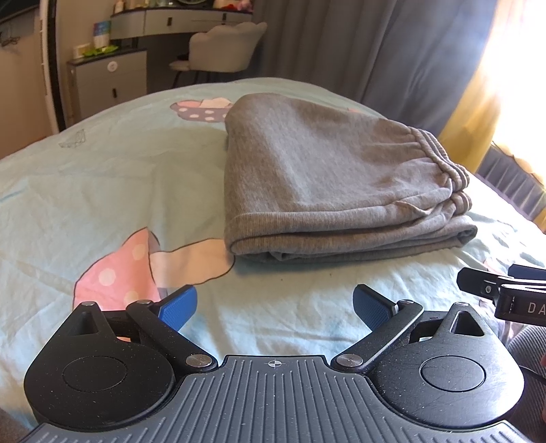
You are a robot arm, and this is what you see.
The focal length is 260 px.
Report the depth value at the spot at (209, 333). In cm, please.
The camera is 14.5 cm from the spot at (209, 333).
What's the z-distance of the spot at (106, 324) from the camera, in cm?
The spot at (106, 324) sits about 7.1 cm away.
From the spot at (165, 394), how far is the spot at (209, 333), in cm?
The distance is about 10.1 cm.
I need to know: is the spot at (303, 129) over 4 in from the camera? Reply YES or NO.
YES
